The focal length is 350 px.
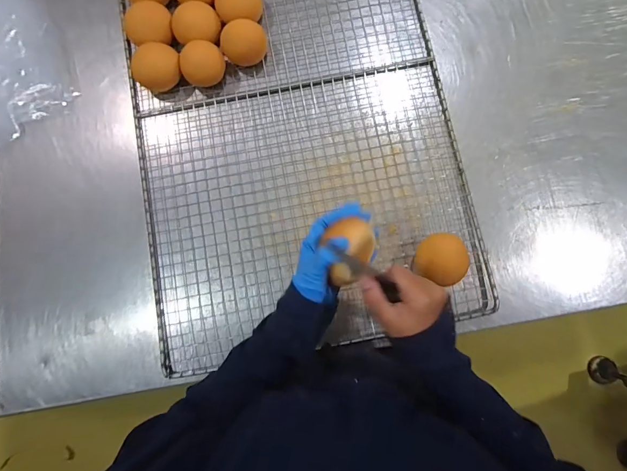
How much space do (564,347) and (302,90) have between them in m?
1.330

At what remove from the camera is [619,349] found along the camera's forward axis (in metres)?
1.305

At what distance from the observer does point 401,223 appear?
56.7 cm

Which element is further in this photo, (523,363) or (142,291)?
(523,363)

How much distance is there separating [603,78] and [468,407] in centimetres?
61.6

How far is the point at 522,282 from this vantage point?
54.9cm

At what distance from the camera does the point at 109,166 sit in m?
0.625

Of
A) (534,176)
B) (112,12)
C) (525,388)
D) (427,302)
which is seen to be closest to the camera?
(427,302)

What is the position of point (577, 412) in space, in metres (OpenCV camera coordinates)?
(1.086, 0.720, 1.385)

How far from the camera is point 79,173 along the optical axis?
630 mm

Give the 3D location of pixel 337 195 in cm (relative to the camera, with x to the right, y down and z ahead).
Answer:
(4.4, -6.8, 58.7)

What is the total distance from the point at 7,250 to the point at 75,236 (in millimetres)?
106

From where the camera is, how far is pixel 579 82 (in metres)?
0.579

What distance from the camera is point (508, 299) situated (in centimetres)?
54.2

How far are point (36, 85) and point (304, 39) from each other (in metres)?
0.487

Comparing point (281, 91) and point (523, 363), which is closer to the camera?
point (281, 91)

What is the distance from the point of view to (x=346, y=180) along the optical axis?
589 mm

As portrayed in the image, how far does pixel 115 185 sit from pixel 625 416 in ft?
5.604

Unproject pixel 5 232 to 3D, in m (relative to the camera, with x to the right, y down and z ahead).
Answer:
(-0.511, -0.006, 0.623)

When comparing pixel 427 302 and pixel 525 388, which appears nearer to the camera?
pixel 427 302

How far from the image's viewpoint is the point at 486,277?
0.547 m

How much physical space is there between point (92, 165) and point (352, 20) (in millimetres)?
528

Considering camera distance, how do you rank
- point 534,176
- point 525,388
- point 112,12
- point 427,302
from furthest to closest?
point 525,388, point 112,12, point 534,176, point 427,302
